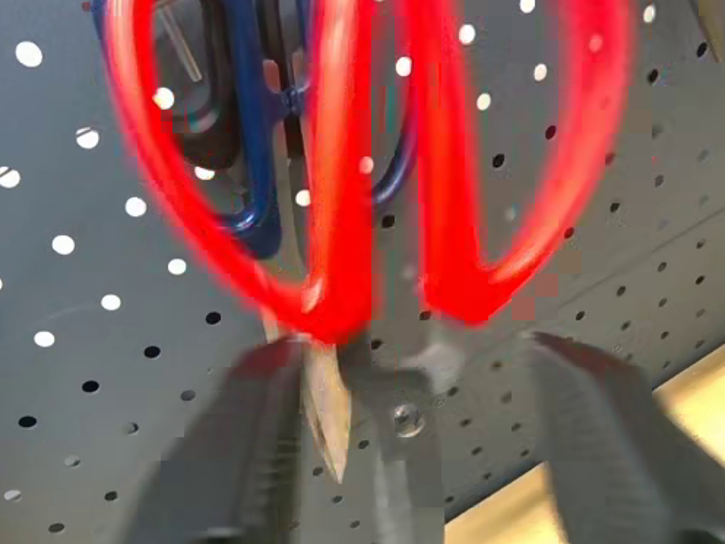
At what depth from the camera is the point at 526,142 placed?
212 mm

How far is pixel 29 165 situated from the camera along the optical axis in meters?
0.158

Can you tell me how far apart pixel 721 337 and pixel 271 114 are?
291 millimetres

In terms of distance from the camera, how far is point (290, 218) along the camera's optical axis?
6.67 inches

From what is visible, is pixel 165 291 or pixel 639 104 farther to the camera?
pixel 639 104

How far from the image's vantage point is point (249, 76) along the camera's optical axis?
0.482 ft

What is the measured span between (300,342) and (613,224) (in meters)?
0.186

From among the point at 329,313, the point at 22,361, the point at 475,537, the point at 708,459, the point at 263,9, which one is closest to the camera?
the point at 708,459

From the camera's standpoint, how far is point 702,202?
263 mm

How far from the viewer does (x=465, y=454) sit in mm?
281

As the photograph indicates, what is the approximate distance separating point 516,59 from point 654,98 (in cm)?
6.9

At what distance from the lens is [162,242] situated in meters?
0.181

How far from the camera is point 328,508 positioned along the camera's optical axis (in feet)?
0.873

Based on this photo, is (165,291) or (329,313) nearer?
(329,313)

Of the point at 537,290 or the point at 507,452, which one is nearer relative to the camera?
the point at 537,290

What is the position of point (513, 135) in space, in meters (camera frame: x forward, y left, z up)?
(0.209, -0.054, 0.049)

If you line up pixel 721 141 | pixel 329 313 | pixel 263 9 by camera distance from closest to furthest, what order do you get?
pixel 329 313 < pixel 263 9 < pixel 721 141

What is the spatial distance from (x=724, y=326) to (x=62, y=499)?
33.6 centimetres

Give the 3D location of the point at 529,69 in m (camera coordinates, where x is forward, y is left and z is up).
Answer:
(0.199, -0.057, 0.069)

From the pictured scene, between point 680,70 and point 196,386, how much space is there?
0.723 feet

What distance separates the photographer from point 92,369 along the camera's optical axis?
192 mm

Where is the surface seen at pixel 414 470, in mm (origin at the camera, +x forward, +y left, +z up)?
(117, -11, -41)

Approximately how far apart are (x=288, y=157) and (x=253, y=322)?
6.8 cm
